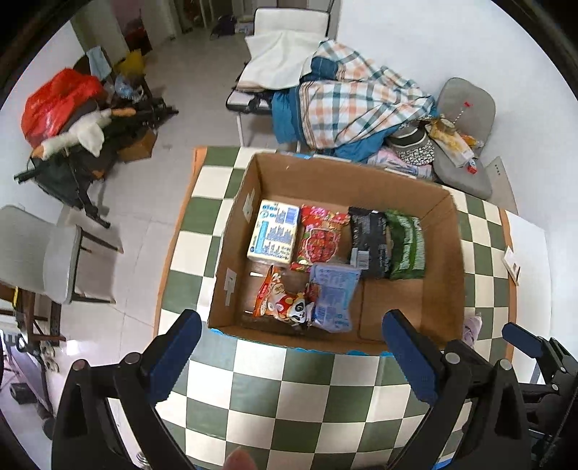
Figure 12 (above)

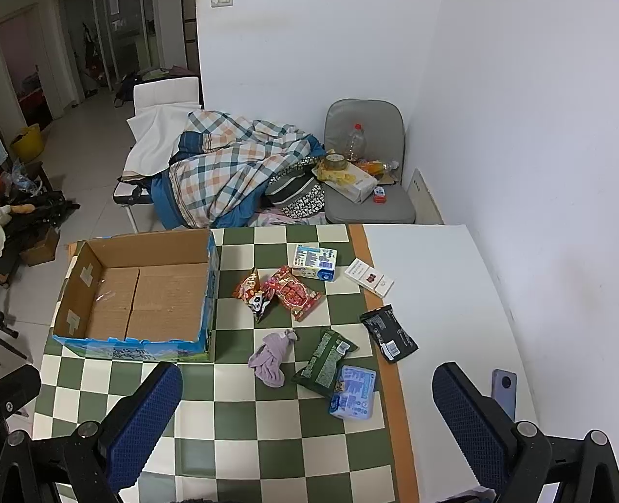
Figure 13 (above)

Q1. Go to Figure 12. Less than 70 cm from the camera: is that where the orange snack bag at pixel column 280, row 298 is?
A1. yes

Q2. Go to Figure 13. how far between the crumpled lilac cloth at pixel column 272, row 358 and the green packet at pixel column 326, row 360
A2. Looks like 9.7 cm.

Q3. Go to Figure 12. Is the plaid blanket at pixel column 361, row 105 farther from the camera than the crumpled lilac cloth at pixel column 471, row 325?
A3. yes

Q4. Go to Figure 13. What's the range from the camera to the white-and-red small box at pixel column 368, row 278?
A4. Looks like 66.8 cm.

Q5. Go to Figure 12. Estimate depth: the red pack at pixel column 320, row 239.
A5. 33.7 cm, roughly.

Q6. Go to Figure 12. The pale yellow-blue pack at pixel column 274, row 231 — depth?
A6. Around 31.5 cm.

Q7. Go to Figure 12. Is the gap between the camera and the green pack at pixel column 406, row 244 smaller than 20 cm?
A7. no

